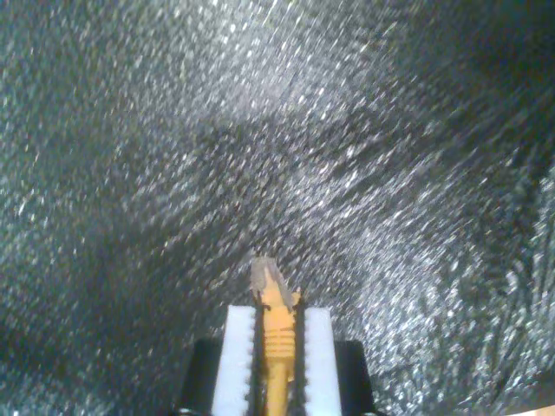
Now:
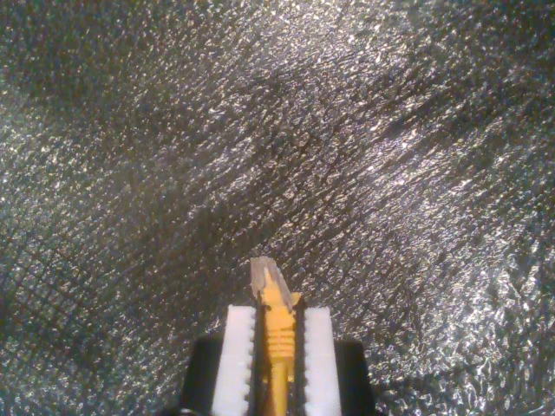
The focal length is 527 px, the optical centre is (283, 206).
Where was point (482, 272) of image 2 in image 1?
[414, 287]
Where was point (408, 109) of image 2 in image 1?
[349, 156]
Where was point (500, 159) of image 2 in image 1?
[424, 195]
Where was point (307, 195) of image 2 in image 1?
[268, 227]
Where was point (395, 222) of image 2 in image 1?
[342, 248]
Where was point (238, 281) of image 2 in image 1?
[210, 301]
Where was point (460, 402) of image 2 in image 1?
[401, 397]
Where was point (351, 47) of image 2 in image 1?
[301, 106]
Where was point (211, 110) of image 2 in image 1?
[184, 157]
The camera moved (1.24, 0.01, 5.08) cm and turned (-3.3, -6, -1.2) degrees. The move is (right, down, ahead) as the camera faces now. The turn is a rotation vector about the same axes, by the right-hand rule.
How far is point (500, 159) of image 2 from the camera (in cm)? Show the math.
Same point in image 1: (424, 195)
Lens distortion: small
Corrected for the turn = (424, 195) rotated by (3.3, 6, 1.2) degrees = (486, 167)
Shift in x = 486 − 500 = -14 px
Pixels from centre = 486 − 283 = 203 px
Depth = (focal length × move right − pixels from centre × move ahead) ÷ shift = (527 × 1.24 − 203 × 5.08) ÷ (-14) = (653.48 − 1031.24) ÷ (-14) = -377.76 ÷ (-14) = 27.0 cm
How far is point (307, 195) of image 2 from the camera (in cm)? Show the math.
Same point in image 1: (268, 227)
Lens distortion: small
Corrected for the turn = (268, 227) rotated by (3.3, 6, 1.2) degrees = (323, 197)
Shift in x = 323 − 307 = 16 px
Pixels from centre = 323 − 283 = 40 px
Depth = (focal length × move right − pixels from centre × move ahead) ÷ shift = (527 × 1.24 − 40 × 5.08) ÷ 16 = (653.48 − 203.2) ÷ 16 = 450.28 ÷ 16 = 28.1 cm
